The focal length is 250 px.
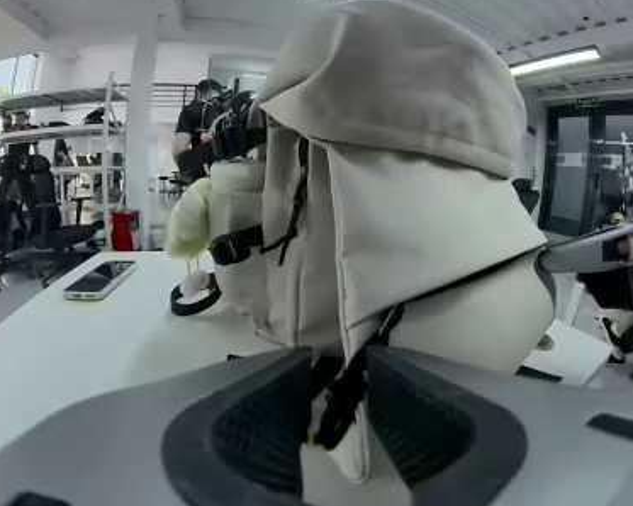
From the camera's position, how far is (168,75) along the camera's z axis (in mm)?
3379

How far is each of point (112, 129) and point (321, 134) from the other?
3390mm

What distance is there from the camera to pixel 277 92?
0.21 m

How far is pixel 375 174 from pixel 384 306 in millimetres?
102

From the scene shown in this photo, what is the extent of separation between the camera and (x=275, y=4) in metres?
2.06

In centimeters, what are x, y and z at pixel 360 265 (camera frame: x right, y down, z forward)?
(2.4, 0.7, 14.1)

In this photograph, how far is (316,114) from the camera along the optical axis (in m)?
0.17

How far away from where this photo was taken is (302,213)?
0.714ft

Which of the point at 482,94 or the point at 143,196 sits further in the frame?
the point at 143,196

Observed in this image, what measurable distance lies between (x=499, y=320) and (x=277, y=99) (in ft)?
0.81

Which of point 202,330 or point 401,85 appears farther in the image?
point 202,330

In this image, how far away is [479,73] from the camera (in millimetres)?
178

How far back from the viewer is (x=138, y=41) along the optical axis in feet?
6.97

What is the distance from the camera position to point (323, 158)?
200 mm

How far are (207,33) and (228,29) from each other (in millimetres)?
255

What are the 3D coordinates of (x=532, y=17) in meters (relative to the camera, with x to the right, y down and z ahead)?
(2.254, -2.434, 1.476)

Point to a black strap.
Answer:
(340,394)

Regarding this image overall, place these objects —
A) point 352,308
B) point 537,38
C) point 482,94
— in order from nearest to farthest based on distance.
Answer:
point 352,308
point 482,94
point 537,38
